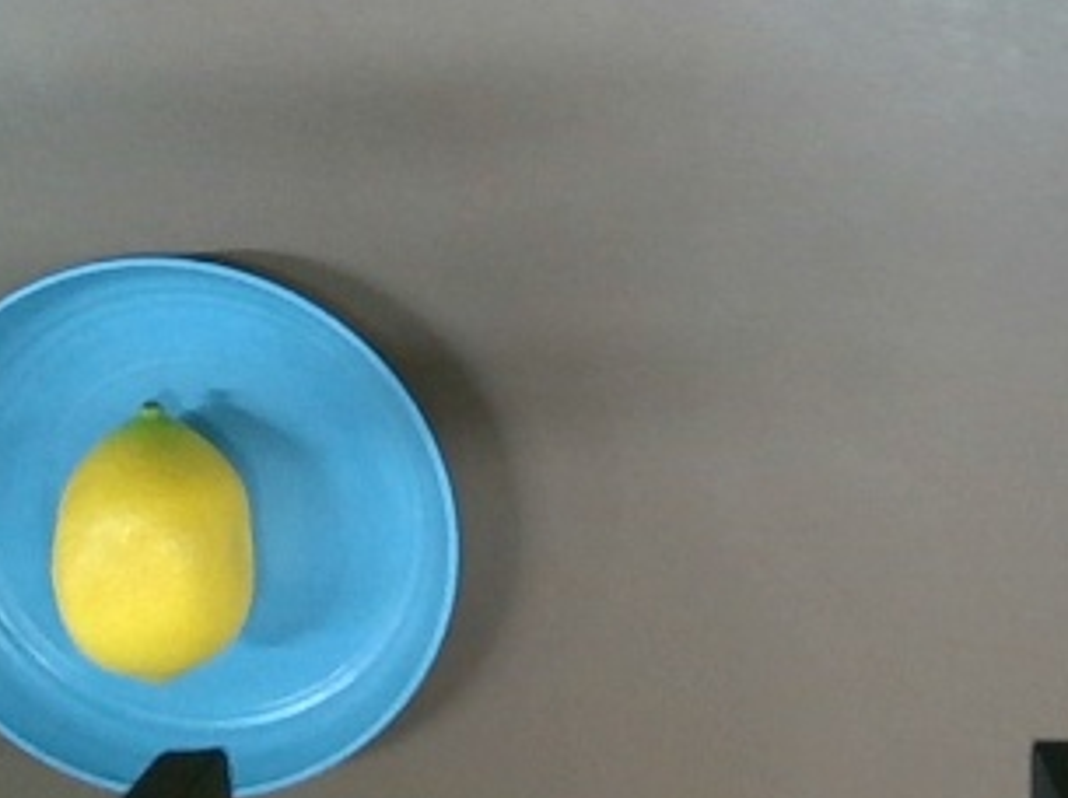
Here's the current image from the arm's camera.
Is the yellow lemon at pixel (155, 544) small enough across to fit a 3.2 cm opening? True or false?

false

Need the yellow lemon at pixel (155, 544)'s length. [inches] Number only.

3.6

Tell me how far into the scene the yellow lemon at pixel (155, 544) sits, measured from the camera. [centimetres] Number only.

43.1

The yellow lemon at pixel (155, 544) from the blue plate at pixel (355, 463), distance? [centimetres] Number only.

7.4

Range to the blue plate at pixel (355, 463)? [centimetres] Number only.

48.1

